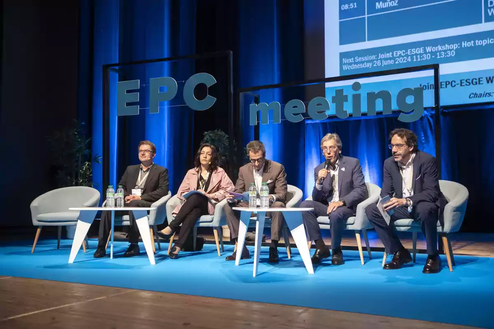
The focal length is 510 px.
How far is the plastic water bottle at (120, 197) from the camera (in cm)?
448.8
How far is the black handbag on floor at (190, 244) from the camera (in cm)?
515.6
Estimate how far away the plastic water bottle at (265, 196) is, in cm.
379.1
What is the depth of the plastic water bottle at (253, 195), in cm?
398.2
